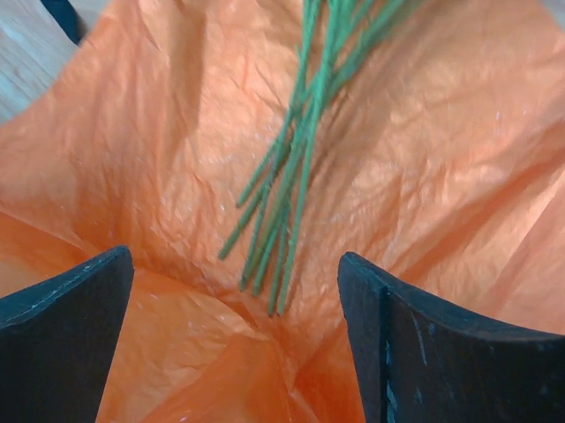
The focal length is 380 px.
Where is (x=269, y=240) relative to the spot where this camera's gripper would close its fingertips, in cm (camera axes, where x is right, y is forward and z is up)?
(0.8, 16.4, -0.6)

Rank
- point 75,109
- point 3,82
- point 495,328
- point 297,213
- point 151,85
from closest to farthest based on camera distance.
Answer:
point 495,328, point 297,213, point 151,85, point 75,109, point 3,82

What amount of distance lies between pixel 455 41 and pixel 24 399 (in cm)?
31.1

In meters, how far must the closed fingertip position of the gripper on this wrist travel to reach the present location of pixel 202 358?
0.132

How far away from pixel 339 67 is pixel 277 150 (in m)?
0.079

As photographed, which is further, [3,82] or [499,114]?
[3,82]

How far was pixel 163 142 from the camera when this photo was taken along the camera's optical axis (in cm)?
33.3

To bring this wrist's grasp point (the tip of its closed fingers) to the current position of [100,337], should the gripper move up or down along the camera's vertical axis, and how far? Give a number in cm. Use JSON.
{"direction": "down", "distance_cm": 2.3}

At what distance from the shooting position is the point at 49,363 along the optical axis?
0.085 m

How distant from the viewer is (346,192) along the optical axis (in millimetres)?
296

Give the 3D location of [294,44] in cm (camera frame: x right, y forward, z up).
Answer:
(0.9, 30.9, 13.6)

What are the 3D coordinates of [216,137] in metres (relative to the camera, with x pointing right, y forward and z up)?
(-0.058, 0.327, 0.065)

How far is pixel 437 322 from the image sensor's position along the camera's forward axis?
3.08 inches

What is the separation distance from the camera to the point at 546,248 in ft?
0.836

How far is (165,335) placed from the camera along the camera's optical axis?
25.4cm

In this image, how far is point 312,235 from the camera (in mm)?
303

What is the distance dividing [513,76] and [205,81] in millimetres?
233

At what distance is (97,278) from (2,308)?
3.2 cm

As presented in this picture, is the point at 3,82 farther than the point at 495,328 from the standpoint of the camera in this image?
Yes

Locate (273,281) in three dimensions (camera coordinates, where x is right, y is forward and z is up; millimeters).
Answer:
(-8, 314, -58)

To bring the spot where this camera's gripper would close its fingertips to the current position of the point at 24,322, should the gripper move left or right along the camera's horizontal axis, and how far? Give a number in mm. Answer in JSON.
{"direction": "left", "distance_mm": 35}

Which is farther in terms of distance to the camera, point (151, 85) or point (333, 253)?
point (151, 85)

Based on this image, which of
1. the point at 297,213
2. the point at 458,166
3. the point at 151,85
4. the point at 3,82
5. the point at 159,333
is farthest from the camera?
the point at 3,82

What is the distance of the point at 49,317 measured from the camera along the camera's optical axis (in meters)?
0.085

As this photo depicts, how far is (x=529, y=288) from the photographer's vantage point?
25.1cm

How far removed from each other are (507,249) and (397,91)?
0.133 meters

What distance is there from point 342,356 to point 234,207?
0.484 feet
